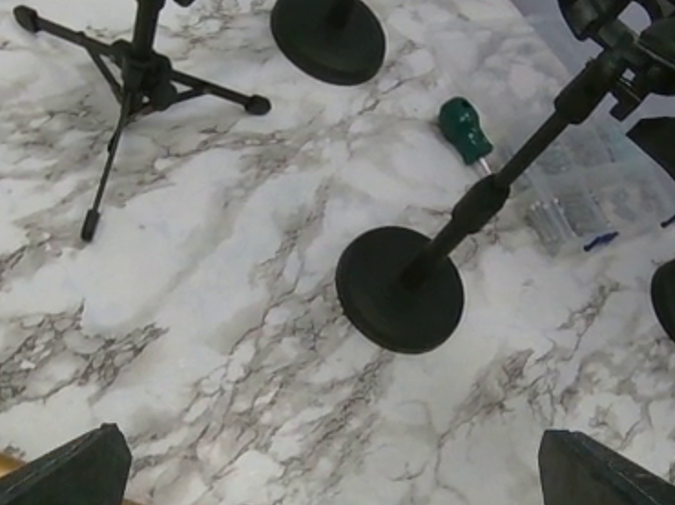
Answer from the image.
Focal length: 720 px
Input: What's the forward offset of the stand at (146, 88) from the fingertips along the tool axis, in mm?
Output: 378
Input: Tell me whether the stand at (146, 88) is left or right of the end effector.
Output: left
